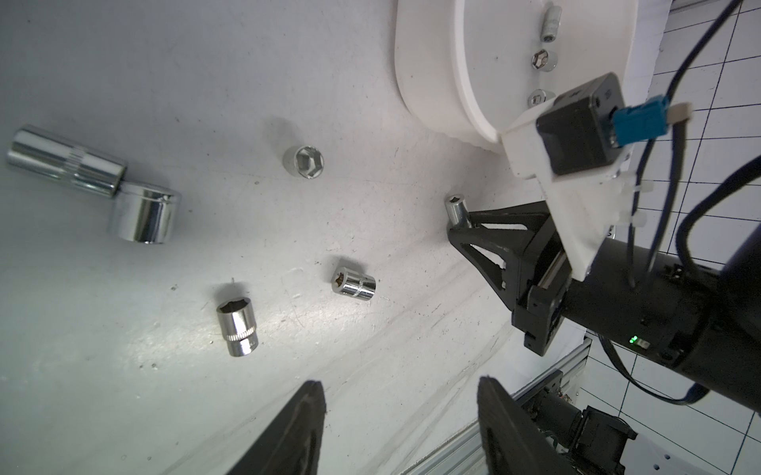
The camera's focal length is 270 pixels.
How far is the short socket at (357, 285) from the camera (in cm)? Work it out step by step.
True size ≈ 3.0 cm
Endpoints: (333, 276), (374, 292)
Apparent size = √((374 - 333)² + (292 - 276)²) = 44 px
Distance from the camera = focal length × true size / apparent size = 270 × 3.0 / 44 = 18.4 cm
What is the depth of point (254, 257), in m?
0.146
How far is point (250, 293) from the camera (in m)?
0.149
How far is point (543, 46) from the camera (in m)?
0.268
